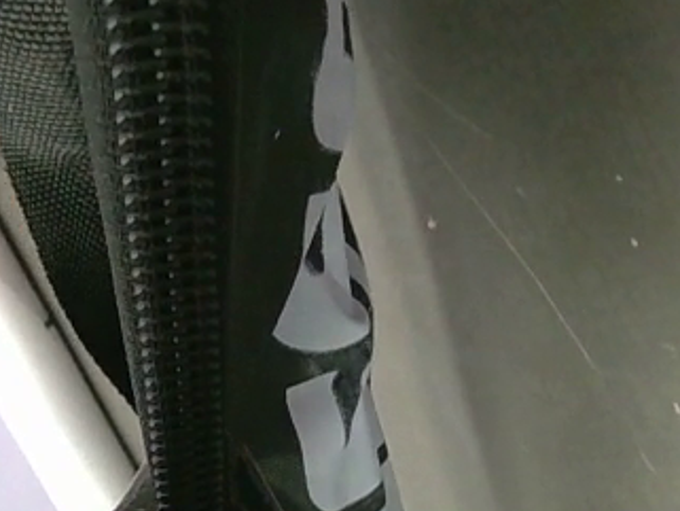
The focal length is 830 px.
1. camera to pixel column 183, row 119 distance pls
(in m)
It's about 0.070m away.
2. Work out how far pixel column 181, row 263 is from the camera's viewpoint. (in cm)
Looks like 7.9cm.
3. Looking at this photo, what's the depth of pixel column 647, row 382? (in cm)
22.8cm.
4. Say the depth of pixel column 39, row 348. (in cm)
Roughly 56.4cm.
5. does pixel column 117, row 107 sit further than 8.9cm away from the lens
no
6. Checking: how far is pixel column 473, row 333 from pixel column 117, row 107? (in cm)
About 21.1cm, straight-line.
